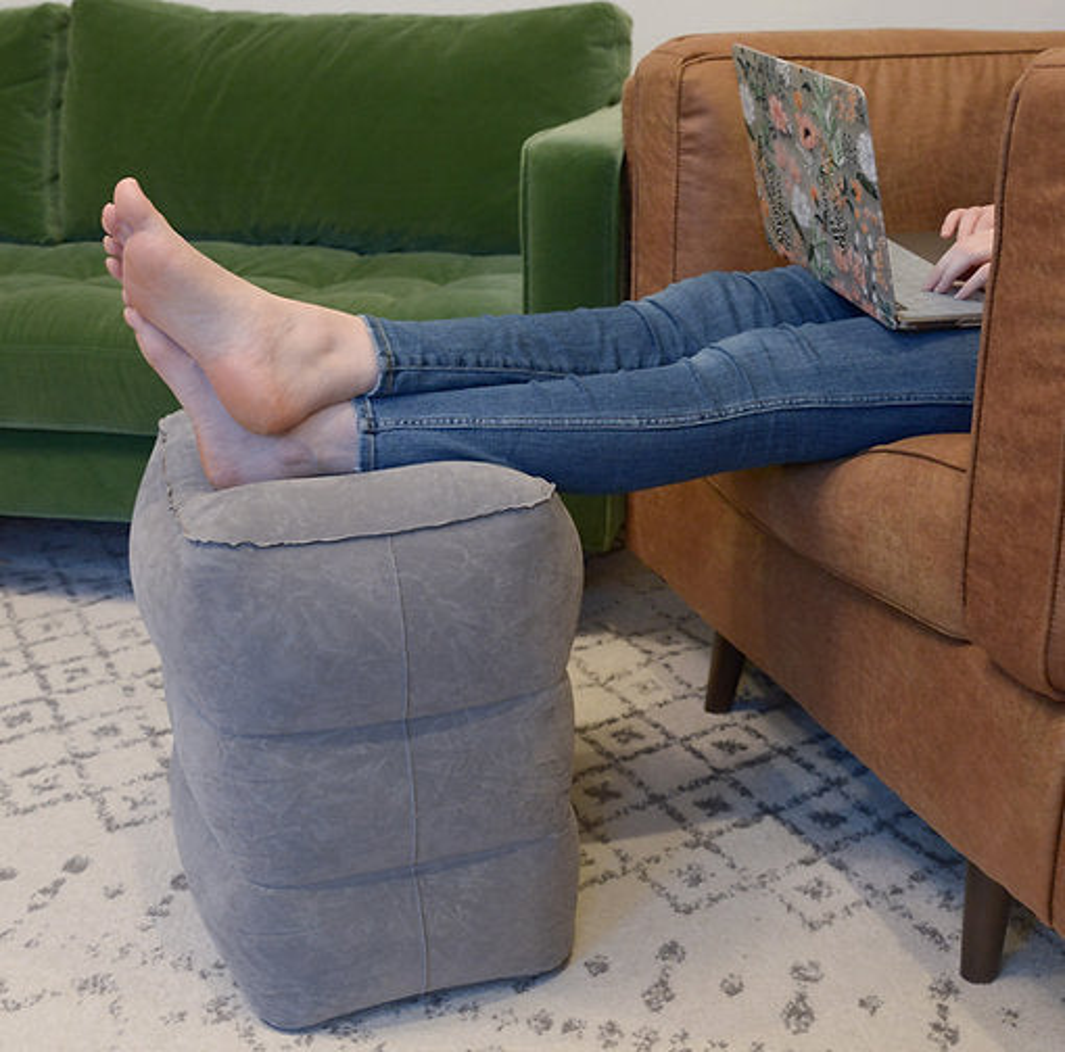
What's the camera depth reading for the leather sofa cushion at 876,520?
Roughly 1.78 meters

Let me check the distance from the leather sofa cushion at 876,520 to the laptop at 834,195.
Roughly 0.28 meters

